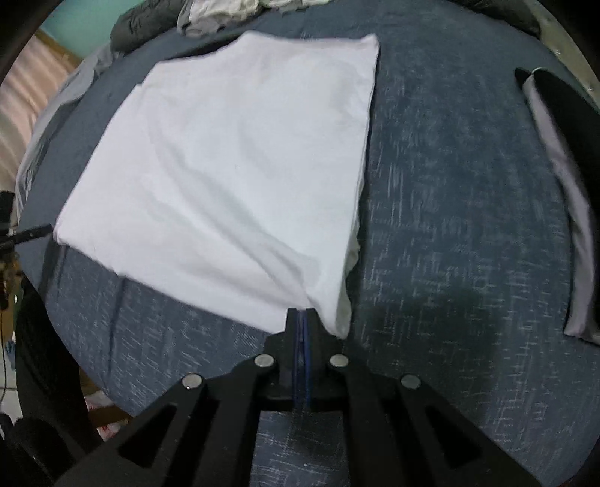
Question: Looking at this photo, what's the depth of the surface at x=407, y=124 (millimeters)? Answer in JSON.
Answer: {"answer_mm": 156}

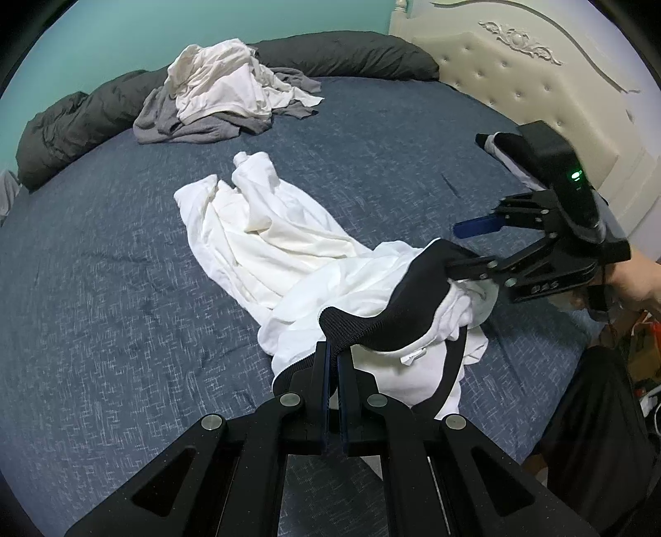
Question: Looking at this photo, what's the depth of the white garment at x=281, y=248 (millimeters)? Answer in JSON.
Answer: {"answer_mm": 260}

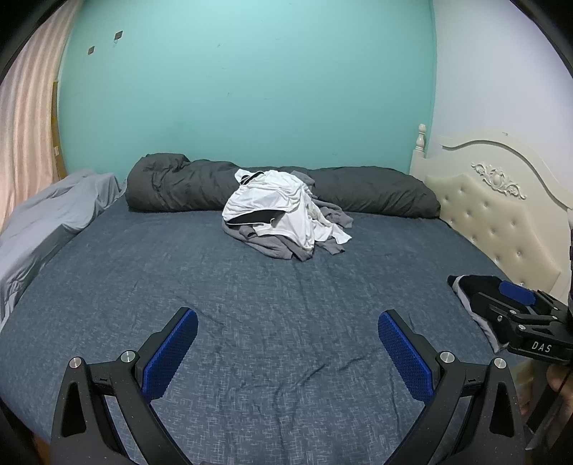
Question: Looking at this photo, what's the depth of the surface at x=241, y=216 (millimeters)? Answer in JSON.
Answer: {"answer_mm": 729}

